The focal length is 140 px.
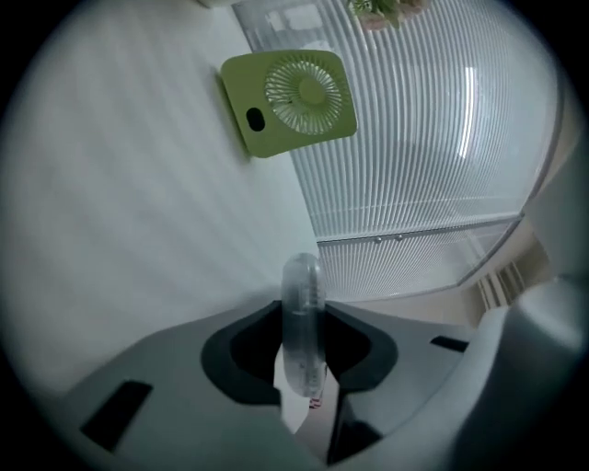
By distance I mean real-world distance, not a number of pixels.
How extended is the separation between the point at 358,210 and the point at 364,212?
0.033 meters

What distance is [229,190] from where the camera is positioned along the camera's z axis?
11.9 centimetres

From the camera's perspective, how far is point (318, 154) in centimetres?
36.5

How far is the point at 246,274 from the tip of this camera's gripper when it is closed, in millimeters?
63

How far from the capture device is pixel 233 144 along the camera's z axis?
0.123m

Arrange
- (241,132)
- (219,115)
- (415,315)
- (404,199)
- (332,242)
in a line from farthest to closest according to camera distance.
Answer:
(415,315), (332,242), (404,199), (241,132), (219,115)

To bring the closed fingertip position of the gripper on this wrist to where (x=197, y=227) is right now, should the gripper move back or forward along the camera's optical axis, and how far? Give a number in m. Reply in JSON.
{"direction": "back", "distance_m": 0.026}

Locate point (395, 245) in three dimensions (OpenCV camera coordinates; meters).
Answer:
(0.507, 0.045, 0.617)

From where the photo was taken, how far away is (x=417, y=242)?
57.7cm

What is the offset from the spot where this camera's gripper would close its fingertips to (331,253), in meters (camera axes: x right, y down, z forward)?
(0.186, 0.038, 0.614)

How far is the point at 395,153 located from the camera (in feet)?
1.051

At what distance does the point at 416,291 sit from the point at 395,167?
138.8cm

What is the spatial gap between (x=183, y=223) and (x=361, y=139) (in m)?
0.432

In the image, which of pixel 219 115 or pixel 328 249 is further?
pixel 328 249

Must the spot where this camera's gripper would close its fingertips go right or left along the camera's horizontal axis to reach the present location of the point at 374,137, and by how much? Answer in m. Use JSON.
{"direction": "right", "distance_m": 0.207}

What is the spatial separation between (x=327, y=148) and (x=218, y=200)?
0.362 m

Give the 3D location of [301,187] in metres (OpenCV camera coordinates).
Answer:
(0.020, -0.168, 0.458)

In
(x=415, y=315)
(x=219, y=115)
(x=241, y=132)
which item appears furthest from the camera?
(x=415, y=315)

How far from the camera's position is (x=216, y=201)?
0.338ft

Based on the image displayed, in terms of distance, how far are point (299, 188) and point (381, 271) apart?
2.613ft

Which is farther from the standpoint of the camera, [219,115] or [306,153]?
[306,153]

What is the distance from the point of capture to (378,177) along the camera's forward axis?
1.274 feet

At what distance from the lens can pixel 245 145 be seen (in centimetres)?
14.5

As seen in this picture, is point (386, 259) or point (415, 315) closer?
point (386, 259)

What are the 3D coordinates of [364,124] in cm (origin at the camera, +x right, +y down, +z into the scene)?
(18.1, -29.2, 28.2)

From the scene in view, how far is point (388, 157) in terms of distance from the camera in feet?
1.099

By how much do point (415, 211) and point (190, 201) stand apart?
677mm
